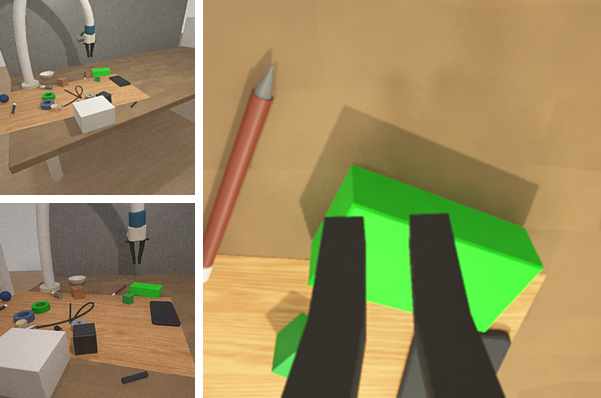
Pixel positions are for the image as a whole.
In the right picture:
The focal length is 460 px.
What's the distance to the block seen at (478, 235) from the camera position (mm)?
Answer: 226
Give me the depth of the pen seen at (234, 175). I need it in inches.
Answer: 8.2
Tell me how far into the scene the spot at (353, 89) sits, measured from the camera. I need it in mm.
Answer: 200
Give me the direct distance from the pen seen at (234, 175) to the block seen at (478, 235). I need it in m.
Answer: 0.119
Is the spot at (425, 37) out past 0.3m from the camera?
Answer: no
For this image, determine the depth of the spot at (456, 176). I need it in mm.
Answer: 234
